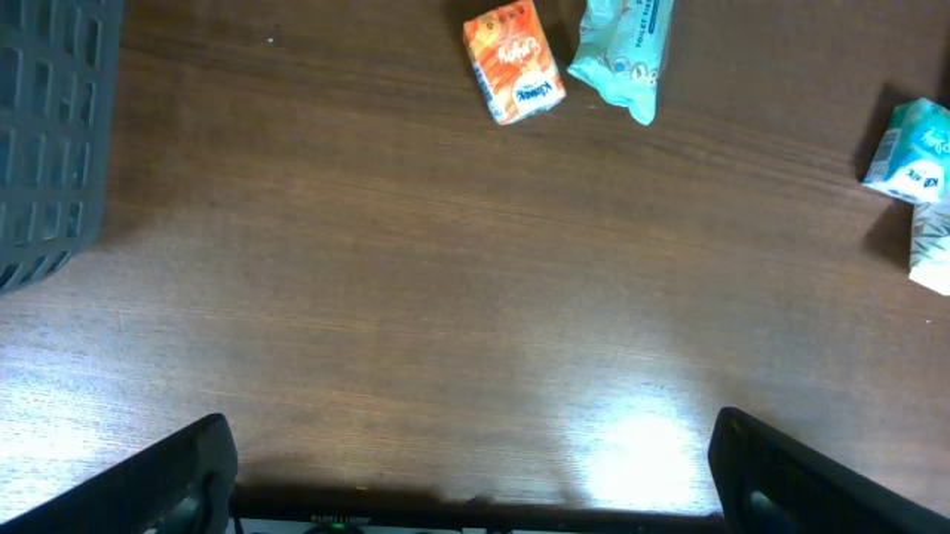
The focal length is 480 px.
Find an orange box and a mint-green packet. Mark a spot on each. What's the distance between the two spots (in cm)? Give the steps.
Orange box: at (506, 43), depth ≈ 34.1 cm
Mint-green packet: at (625, 24), depth ≈ 33.5 cm
Difference across the image ≈ 8.4 cm
Depth difference = 34.1 - 33.5 = 0.6 cm
Straight-line distance = sqrt(difference across the image^2 + depth difference^2) = sqrt(8.4^2 + 0.6^2) = 8.4 cm
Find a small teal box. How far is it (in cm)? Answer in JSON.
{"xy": [912, 156], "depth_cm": 39.5}
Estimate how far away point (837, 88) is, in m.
0.416
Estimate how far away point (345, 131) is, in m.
0.359
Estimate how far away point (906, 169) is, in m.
0.396
